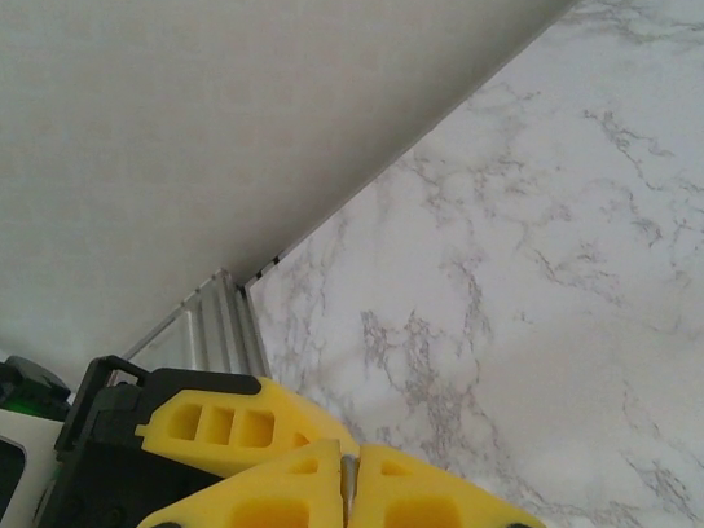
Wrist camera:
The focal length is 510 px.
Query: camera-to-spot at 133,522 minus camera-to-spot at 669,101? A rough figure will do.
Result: -0.24 metres
